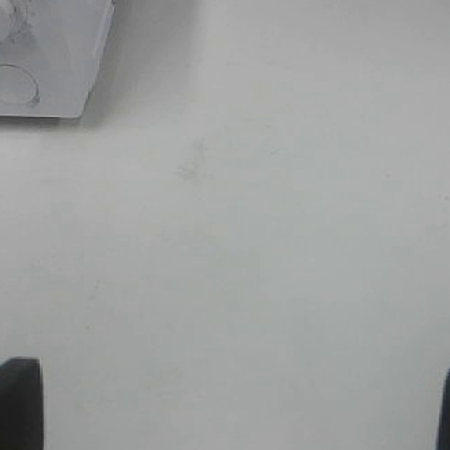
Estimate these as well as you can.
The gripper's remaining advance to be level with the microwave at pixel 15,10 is 373mm.
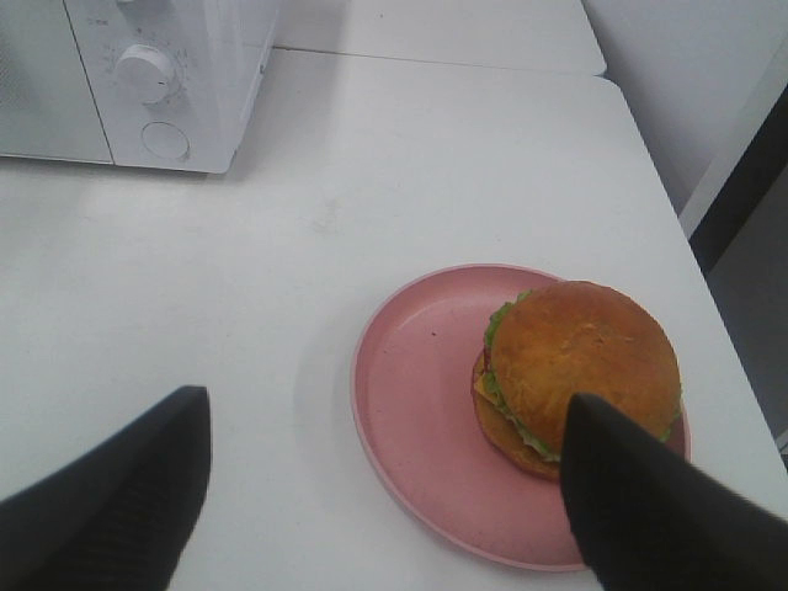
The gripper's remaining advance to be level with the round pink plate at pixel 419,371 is 252mm.
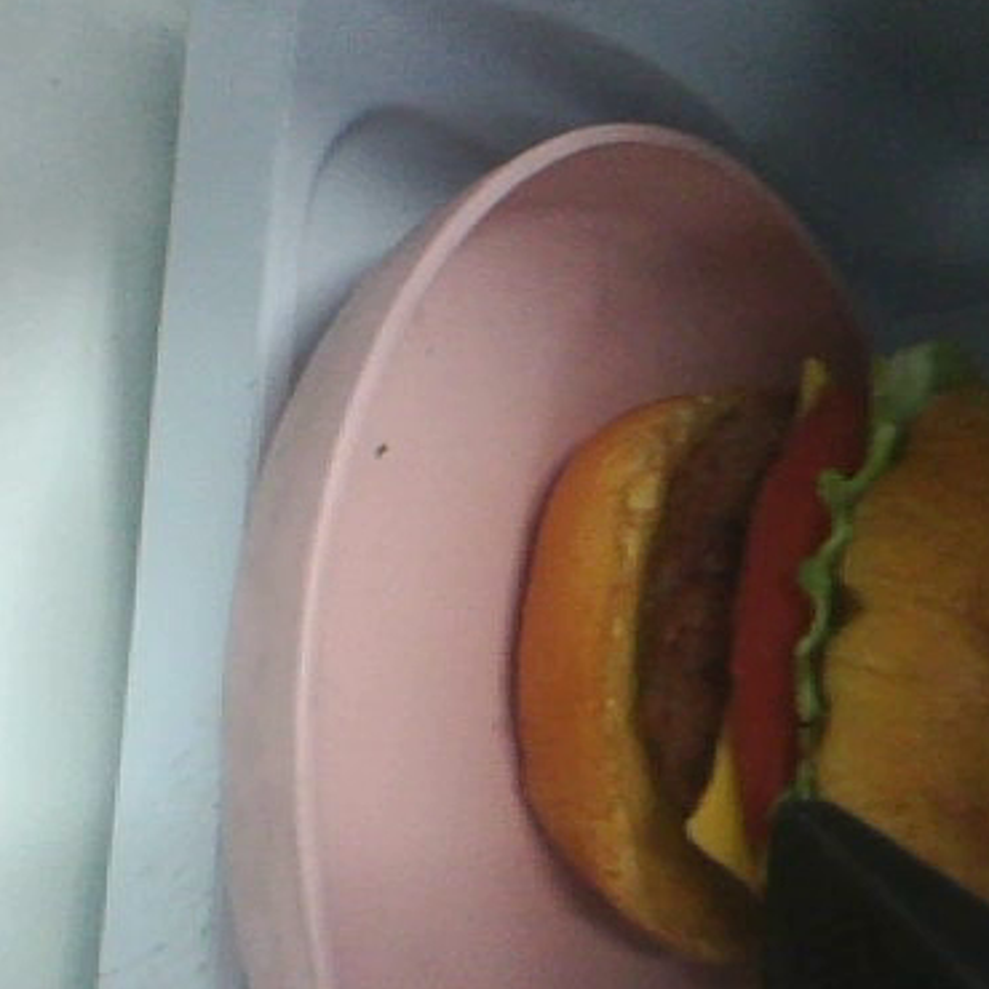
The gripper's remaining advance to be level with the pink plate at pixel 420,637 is 111mm.
